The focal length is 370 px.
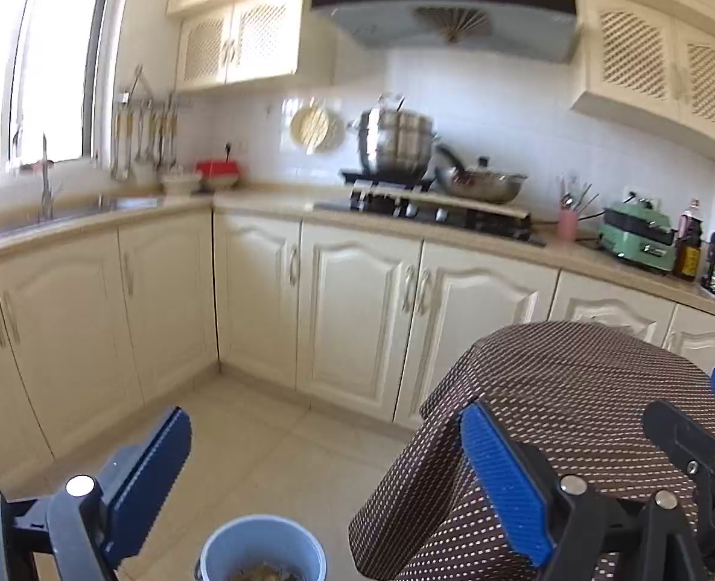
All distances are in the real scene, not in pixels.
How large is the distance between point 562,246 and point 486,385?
2.797 feet

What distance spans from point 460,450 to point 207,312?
1242 millimetres

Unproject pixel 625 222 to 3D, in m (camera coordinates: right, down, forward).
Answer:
(0.853, -0.224, 0.940)

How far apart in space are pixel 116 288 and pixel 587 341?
1.248 meters

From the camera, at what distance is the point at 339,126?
1632mm

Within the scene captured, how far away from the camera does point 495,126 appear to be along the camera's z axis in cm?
136.9

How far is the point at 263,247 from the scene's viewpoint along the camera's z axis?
1291mm

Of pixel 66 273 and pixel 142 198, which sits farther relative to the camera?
pixel 142 198

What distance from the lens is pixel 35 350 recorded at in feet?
2.408

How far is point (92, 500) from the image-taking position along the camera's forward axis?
0.061m

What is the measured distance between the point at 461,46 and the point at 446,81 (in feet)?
0.592

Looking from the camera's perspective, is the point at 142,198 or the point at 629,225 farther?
the point at 142,198

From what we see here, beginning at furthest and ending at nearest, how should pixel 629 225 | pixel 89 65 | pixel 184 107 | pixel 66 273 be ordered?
pixel 184 107, pixel 89 65, pixel 629 225, pixel 66 273

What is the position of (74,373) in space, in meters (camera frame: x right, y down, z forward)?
(-0.857, 0.245, 0.871)

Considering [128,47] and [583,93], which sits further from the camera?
[128,47]

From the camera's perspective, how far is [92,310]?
912 mm

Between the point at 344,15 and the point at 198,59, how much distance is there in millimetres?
850

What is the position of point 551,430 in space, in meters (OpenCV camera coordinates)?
(0.218, 0.151, 0.351)

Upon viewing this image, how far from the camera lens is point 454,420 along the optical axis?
0.446m

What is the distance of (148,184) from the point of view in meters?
1.581

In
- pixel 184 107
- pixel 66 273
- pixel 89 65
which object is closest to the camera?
pixel 66 273

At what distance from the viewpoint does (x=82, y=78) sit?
1163mm

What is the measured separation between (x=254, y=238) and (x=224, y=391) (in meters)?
0.679
